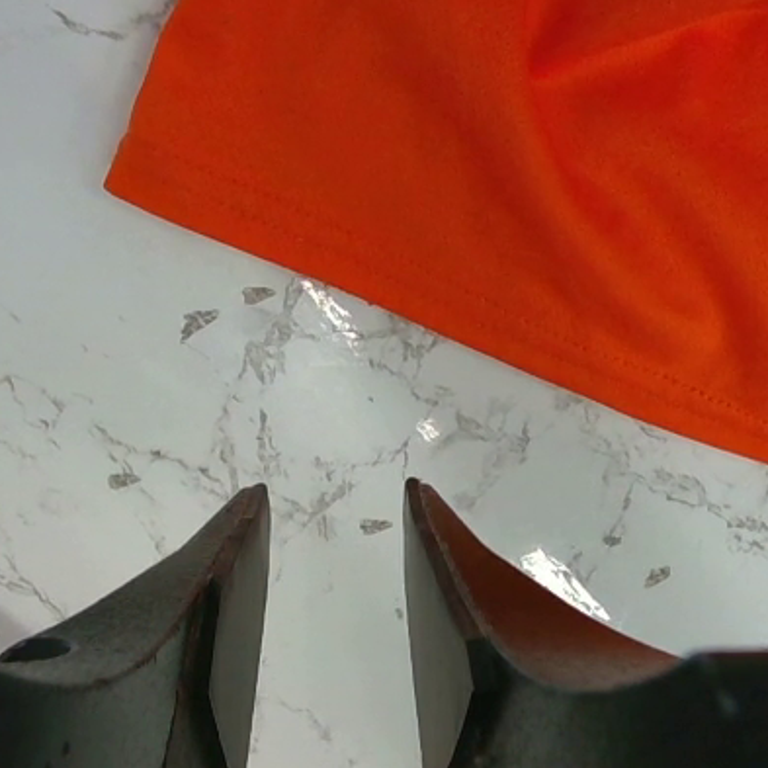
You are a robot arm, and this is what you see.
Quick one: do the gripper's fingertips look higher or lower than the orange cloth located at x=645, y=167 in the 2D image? lower
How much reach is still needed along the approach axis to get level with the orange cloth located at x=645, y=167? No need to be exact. 91 mm
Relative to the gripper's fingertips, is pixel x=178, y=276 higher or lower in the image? higher
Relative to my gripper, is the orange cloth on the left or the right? right
